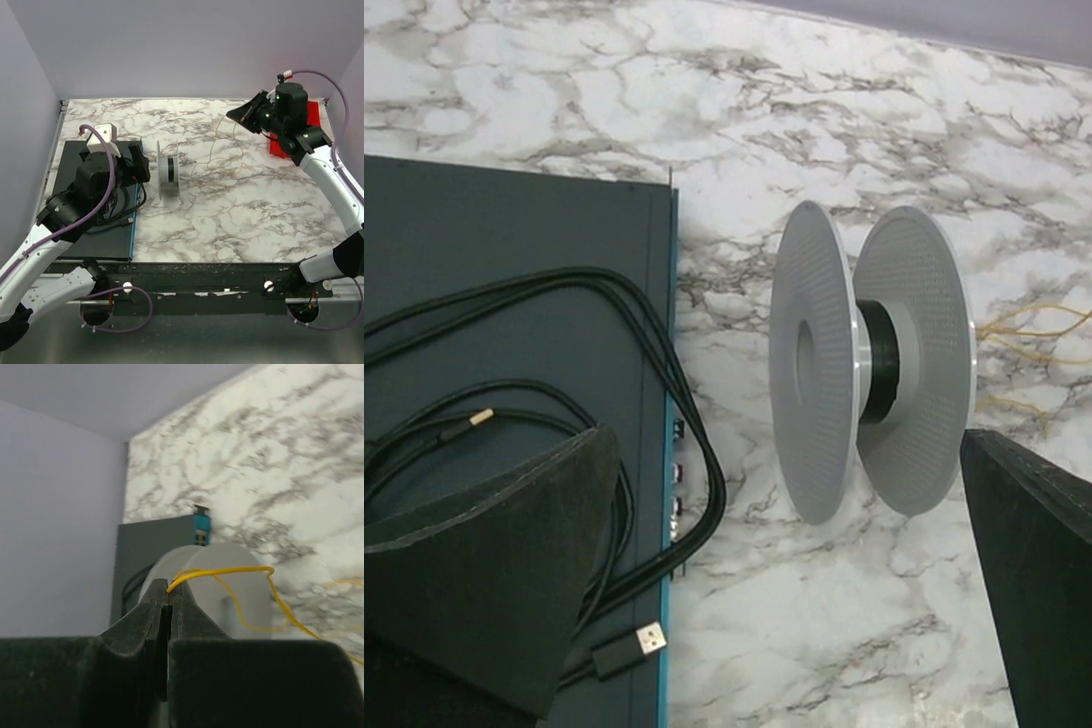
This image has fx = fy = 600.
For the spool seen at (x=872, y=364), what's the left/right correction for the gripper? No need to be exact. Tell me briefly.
Around 4 cm to the right.
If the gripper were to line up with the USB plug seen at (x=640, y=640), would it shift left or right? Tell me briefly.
Left, no doubt.
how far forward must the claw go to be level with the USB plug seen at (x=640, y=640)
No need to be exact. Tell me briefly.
2 cm in the pointing direction.
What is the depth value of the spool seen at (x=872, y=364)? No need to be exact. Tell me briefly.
35 cm.
